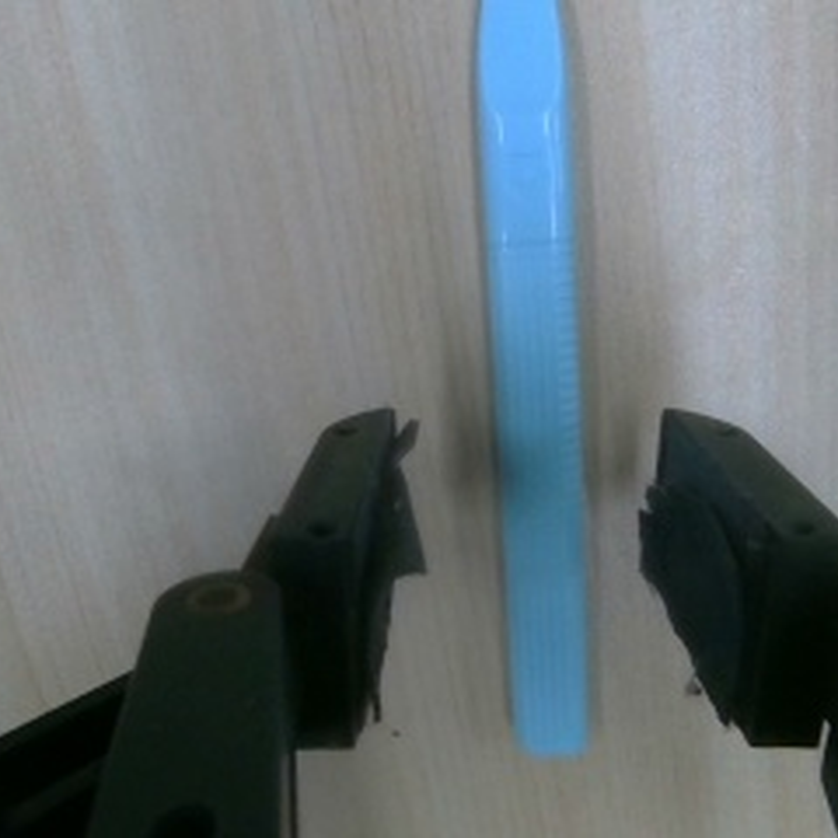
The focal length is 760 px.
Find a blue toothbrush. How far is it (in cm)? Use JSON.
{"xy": [518, 43], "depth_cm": 10.6}
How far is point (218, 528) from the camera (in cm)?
13.2
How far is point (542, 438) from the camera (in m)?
0.121
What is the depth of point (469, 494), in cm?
12.8
